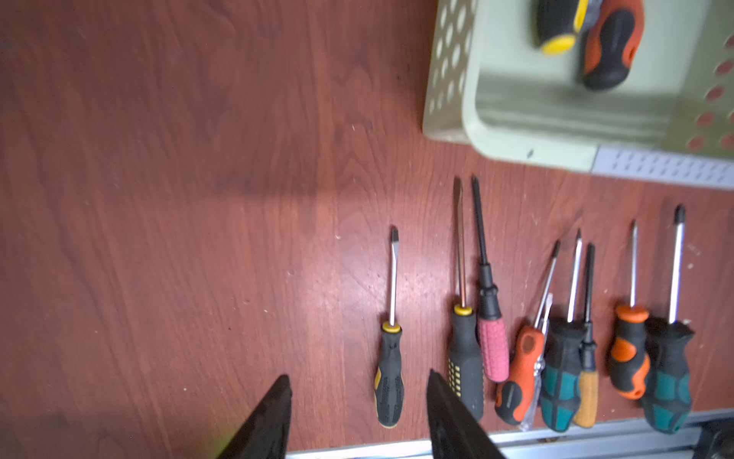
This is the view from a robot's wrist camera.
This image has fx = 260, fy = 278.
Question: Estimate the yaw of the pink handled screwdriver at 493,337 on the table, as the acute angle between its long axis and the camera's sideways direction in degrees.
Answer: 79 deg

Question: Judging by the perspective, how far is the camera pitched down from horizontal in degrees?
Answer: 76 deg

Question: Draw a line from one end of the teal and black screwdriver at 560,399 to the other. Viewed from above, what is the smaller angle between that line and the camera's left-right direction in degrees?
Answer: 89 deg

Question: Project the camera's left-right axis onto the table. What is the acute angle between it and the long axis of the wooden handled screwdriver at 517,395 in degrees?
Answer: 80 deg

